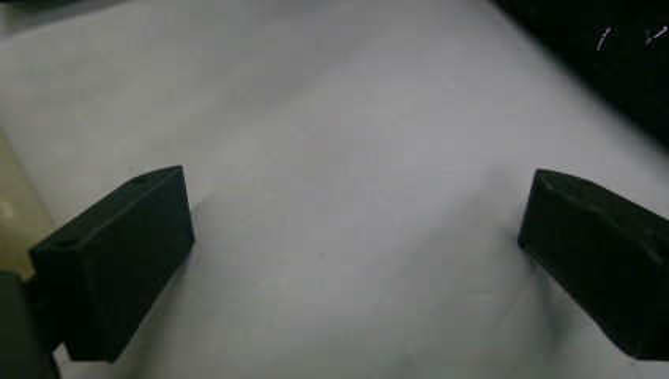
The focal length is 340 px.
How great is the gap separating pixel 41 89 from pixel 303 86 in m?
0.089

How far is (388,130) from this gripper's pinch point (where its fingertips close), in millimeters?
23

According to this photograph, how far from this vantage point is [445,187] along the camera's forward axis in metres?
0.104

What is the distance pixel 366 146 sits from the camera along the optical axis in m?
0.109

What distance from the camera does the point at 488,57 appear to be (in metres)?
0.126

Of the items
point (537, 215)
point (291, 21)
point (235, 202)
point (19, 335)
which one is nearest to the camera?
point (19, 335)

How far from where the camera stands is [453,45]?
128 millimetres

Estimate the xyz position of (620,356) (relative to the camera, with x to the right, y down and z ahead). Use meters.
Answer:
(0.072, 0.042, 0.086)

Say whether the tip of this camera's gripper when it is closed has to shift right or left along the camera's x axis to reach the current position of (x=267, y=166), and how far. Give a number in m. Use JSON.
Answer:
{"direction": "left", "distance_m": 0.031}

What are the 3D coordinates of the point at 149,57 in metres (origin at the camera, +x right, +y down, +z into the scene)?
(-0.067, -0.047, 0.122)

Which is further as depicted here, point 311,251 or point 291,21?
point 291,21

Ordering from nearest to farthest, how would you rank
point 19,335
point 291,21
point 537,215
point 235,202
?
point 19,335, point 537,215, point 235,202, point 291,21

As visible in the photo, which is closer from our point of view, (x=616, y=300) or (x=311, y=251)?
(x=616, y=300)

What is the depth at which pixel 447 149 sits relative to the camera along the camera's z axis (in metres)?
0.109

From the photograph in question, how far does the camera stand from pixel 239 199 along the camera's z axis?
0.332ft

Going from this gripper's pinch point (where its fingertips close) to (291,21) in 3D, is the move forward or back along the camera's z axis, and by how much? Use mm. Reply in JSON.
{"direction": "forward", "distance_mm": 19}

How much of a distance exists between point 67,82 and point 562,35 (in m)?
0.178

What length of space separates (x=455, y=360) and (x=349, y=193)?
0.052m

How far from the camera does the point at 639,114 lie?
0.378ft

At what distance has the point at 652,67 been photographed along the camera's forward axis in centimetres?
10.6

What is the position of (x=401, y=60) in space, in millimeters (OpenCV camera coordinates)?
(24, -47, 124)

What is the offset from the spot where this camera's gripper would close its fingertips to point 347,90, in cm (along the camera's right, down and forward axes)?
(-0.5, -3.6, 0.6)

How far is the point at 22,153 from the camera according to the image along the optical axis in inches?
4.17

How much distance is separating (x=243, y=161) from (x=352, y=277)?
4.8cm

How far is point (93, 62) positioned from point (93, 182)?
0.159ft

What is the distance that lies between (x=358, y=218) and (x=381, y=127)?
0.107 ft
